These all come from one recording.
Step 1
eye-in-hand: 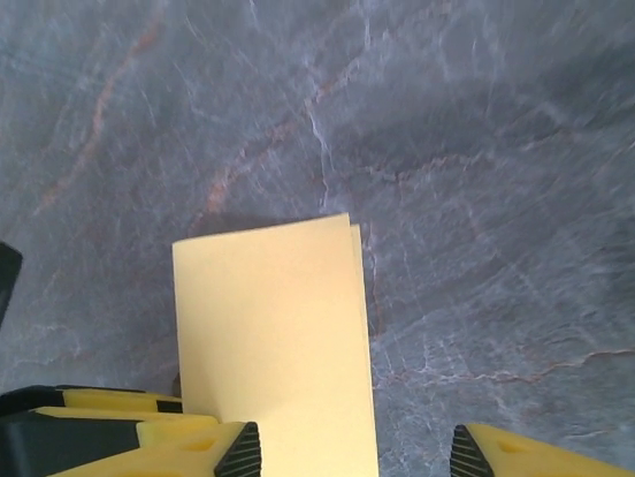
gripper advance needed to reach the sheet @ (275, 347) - 8 centimeters
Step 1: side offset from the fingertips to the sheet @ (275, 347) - 3 centimeters to the left
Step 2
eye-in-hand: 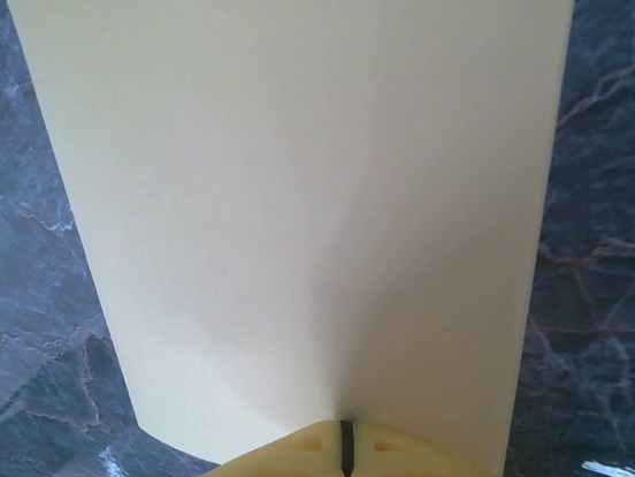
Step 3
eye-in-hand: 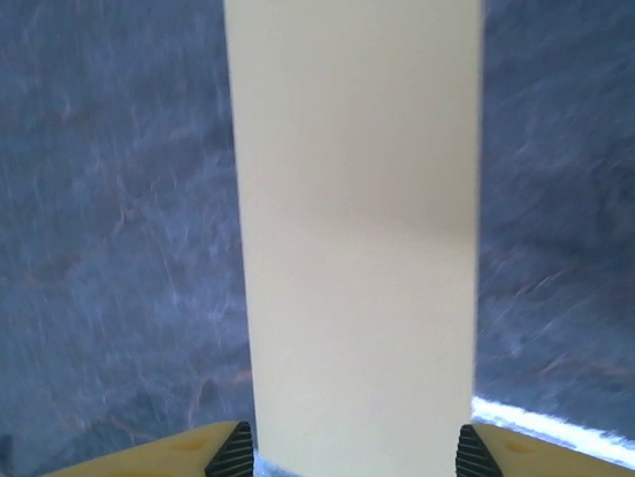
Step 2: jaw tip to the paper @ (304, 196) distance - 5 centimeters
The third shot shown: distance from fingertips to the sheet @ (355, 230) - 8 centimeters
